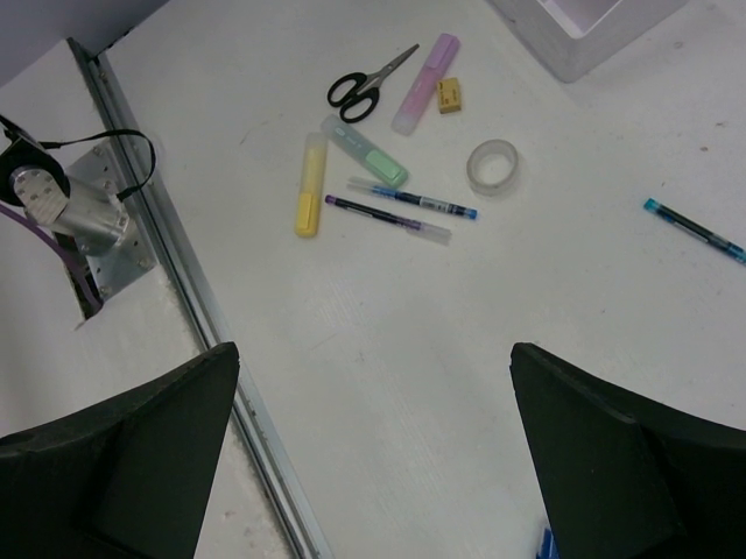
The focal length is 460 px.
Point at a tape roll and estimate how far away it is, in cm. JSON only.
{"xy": [491, 148], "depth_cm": 45.2}
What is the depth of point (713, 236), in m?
0.39
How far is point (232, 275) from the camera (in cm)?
51.5
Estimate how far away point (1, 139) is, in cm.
41.2
